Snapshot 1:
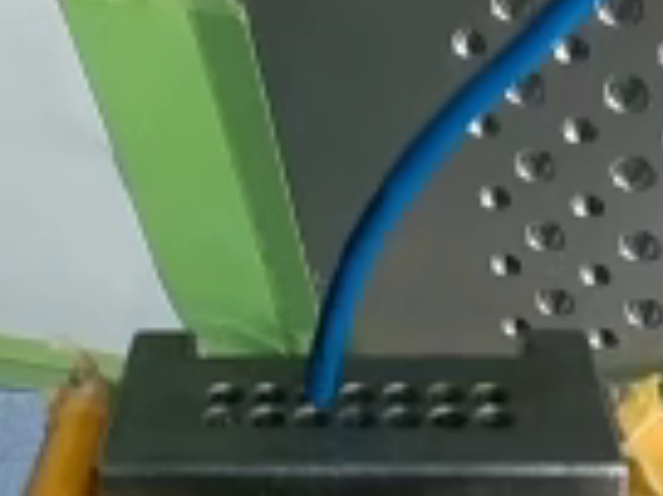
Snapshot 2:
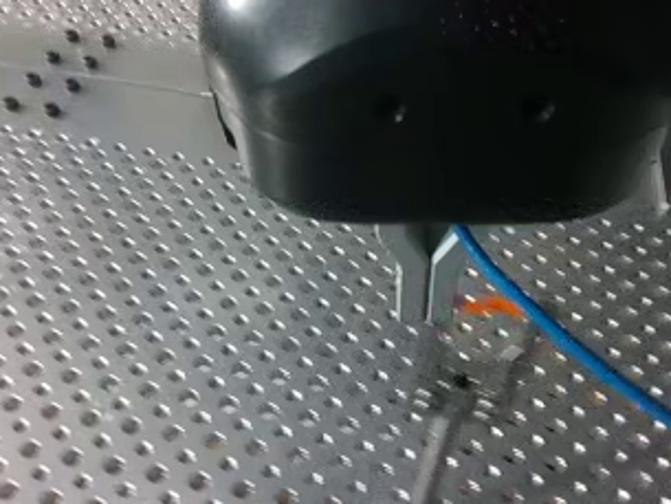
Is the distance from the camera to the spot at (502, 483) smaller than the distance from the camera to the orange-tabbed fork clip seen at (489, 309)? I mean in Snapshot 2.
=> yep
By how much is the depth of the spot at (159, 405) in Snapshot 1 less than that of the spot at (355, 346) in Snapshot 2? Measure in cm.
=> 23
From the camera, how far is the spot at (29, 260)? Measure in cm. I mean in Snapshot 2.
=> 39
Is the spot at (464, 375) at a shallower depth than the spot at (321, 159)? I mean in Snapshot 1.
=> yep
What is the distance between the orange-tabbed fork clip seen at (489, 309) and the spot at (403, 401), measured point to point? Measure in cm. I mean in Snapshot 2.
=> 8
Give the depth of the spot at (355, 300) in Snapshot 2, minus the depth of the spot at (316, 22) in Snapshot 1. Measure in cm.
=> 7
